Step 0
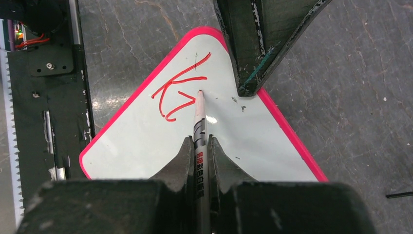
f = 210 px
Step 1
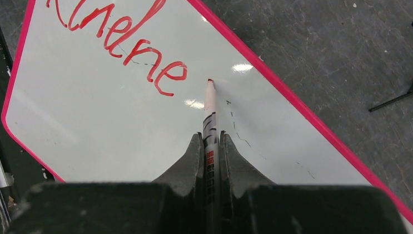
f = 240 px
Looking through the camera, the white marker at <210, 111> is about 156 mm away.
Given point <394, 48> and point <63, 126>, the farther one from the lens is point <394, 48>.
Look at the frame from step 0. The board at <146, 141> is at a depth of 238 mm.
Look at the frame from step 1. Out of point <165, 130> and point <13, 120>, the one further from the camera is point <13, 120>.
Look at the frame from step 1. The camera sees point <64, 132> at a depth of 282 mm.
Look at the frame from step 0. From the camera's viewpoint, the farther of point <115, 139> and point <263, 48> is point <115, 139>.
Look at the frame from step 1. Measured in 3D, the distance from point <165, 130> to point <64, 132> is 137 mm.
